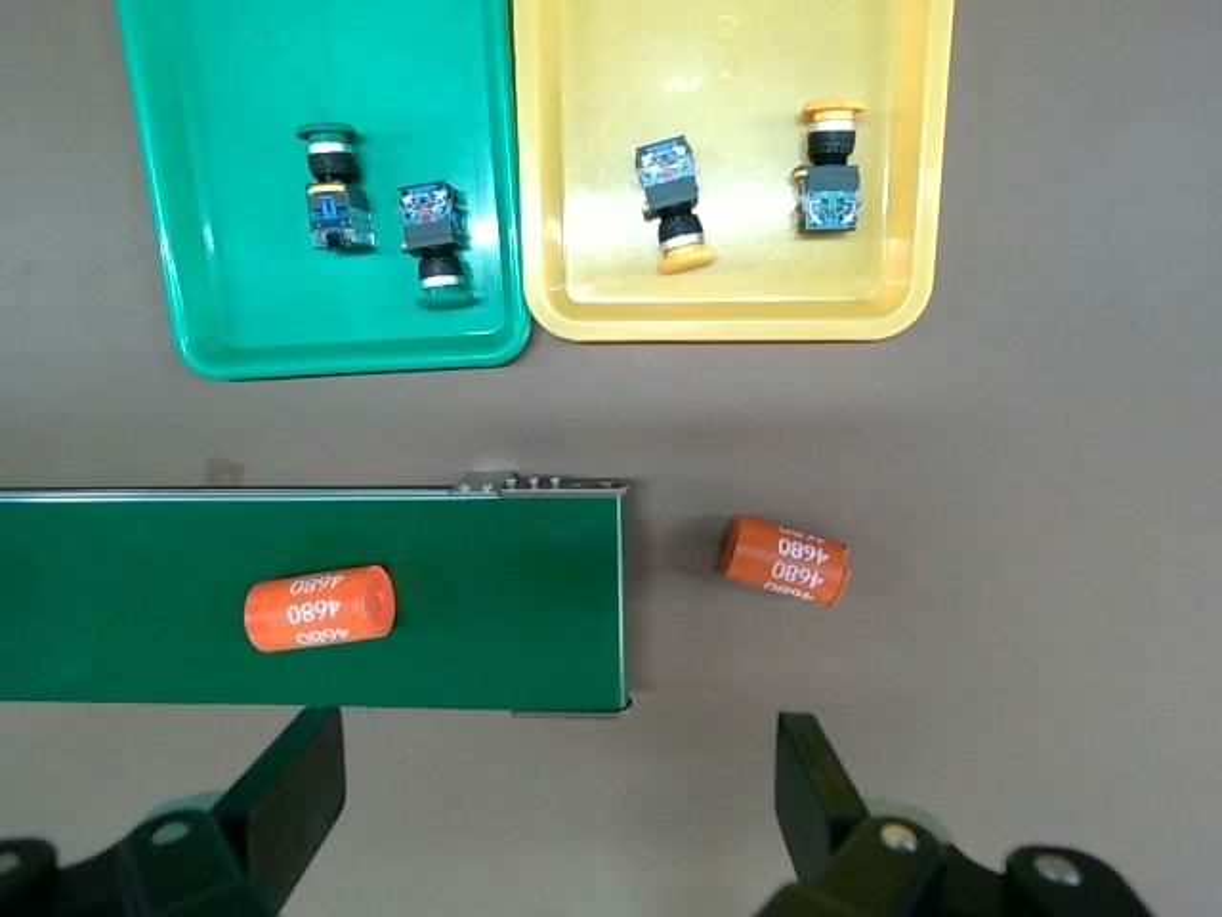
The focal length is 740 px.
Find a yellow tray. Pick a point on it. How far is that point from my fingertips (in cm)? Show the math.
Where the fingertips would meet: at (567, 731), depth ~ 16.4 cm
Yellow tray: at (617, 75), depth ~ 48.3 cm
Forward = object depth - fingertip depth = 48.3 - 16.4 = 31.9 cm
Right of the fingertips ~ 1.2 cm
Down from the fingertips ~ -31.4 cm
Straight-line distance = sqrt(forward**2 + right**2 + down**2) = sqrt(31.9**2 + 1.2**2 + (-31.4)**2) = 44.8 cm
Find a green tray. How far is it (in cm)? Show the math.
Location: (231, 75)
Opposite edges: (150, 193), (514, 169)
Apparent size = sqrt((514 - 150)**2 + (193 - 169)**2) = 365 px
Physical size ~ 24.8 cm
Distance from the camera = focal length * physical size / apparent size = 740 * 24.8 / 365 = 50.3 cm
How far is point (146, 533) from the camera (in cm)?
49.6
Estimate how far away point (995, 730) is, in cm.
56.2
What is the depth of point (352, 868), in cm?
62.4
